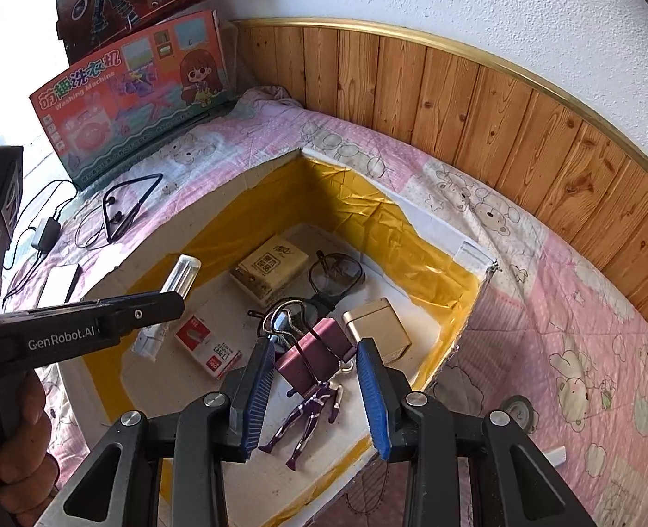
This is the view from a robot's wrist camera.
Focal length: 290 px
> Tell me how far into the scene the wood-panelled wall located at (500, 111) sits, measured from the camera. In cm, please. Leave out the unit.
34
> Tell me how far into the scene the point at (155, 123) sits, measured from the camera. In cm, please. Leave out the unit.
55
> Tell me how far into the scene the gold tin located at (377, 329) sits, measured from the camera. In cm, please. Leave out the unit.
24
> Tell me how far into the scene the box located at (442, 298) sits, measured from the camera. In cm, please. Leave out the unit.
26
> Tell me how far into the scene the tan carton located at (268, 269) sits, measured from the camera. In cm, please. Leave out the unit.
30
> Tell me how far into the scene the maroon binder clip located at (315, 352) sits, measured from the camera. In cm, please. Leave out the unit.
12
